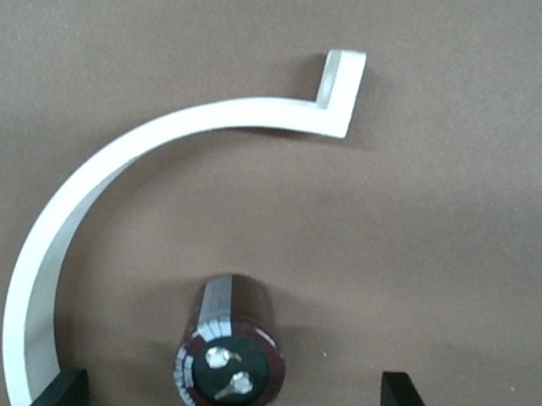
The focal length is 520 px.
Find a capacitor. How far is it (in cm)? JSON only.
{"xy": [228, 362], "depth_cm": 13.4}
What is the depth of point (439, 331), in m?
0.187
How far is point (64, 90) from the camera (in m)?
0.169
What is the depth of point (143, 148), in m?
0.150
